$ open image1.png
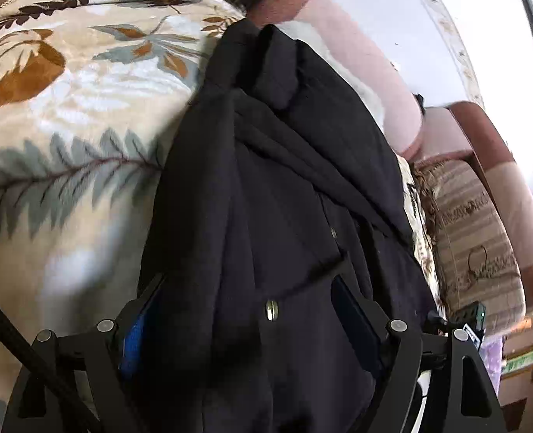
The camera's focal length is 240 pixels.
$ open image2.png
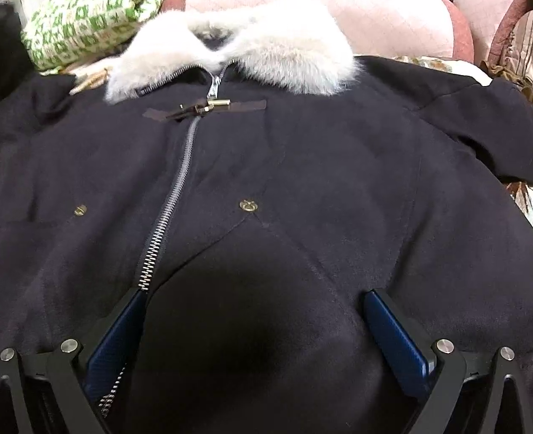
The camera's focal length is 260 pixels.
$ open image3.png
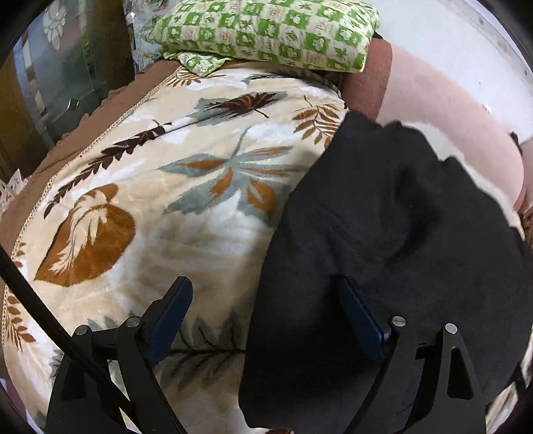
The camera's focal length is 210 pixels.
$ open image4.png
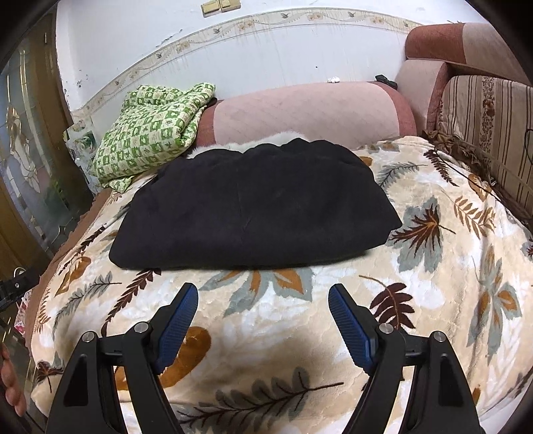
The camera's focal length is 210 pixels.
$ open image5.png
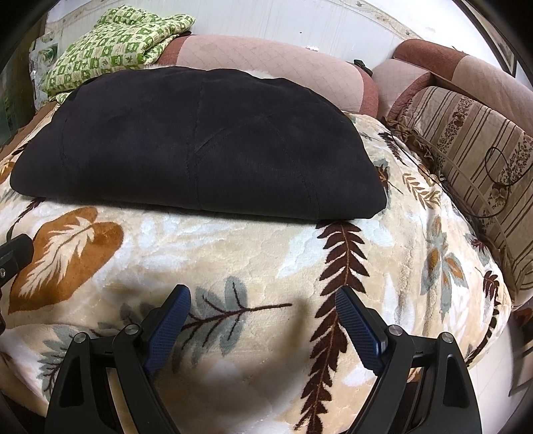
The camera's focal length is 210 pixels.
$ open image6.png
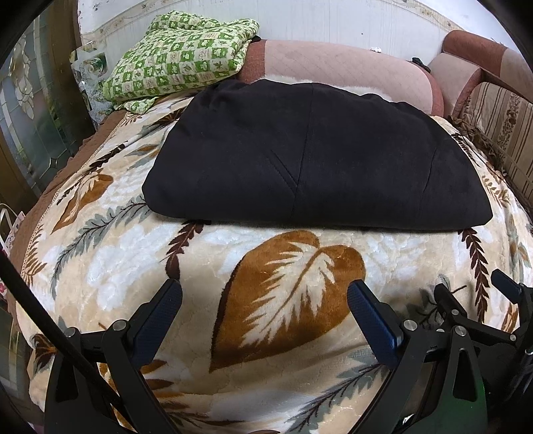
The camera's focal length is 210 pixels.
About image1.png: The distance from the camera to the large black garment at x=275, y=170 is 9 in.
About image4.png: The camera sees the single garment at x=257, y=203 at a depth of 9 in.
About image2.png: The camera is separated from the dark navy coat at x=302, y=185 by 6 in.
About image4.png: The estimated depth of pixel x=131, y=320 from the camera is 9 in.
